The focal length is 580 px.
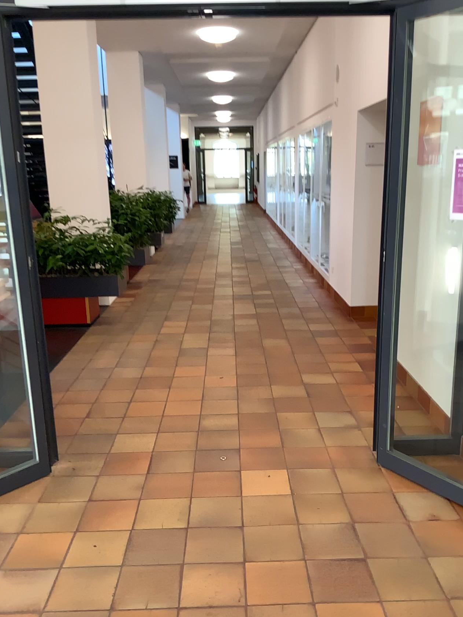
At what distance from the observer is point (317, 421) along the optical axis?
12.1ft

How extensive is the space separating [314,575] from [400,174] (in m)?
2.00

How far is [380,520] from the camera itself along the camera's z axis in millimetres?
2647

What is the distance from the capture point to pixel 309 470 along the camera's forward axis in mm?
3100

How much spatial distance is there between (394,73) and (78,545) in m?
2.61

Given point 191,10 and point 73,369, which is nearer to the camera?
point 191,10

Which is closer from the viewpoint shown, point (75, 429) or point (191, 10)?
point (191, 10)

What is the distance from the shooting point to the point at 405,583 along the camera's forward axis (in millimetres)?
2251

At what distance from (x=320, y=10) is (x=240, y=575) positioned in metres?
2.54

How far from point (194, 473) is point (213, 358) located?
70.9 inches

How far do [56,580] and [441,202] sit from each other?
10.1 ft

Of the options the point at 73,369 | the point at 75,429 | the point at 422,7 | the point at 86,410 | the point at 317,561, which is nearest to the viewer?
the point at 317,561

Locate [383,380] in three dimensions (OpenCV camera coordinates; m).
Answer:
(0.82, 0.39, 3.15)

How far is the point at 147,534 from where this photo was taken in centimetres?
260

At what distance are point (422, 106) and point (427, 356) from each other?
5.39 feet

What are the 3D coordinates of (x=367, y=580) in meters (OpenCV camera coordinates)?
(0.53, 1.07, 2.27)

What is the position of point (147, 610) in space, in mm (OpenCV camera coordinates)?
(-309, 1115, 2153)

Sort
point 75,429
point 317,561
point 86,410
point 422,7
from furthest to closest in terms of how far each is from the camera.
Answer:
point 86,410 > point 75,429 > point 422,7 > point 317,561

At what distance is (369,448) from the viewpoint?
3.29m

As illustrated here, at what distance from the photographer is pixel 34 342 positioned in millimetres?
3134

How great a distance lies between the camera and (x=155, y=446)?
3401mm

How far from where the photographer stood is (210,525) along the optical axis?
2652 millimetres
